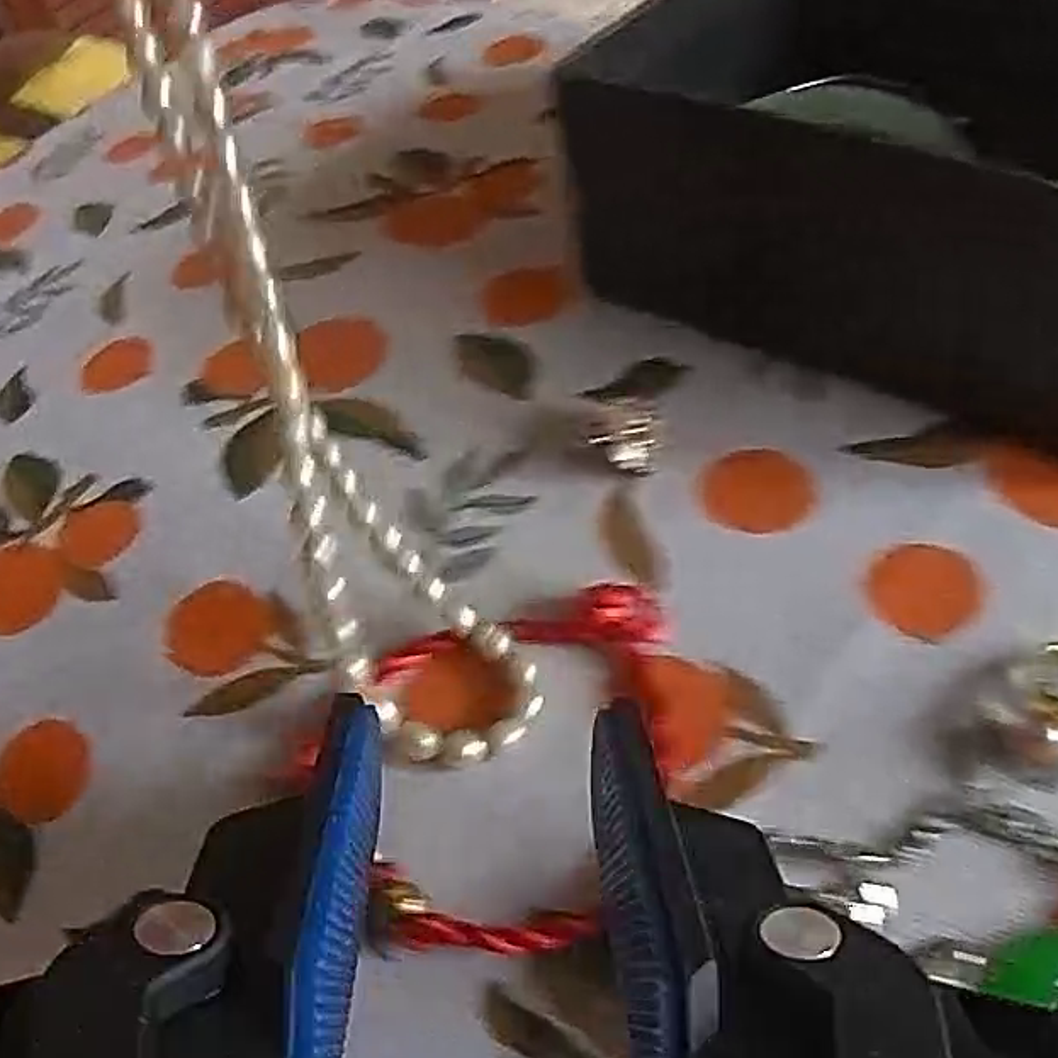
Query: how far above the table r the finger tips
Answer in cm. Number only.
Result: 2.6
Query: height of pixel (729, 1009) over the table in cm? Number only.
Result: 5.8
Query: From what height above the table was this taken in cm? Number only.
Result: 14.3
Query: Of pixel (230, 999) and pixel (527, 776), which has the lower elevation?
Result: pixel (527, 776)
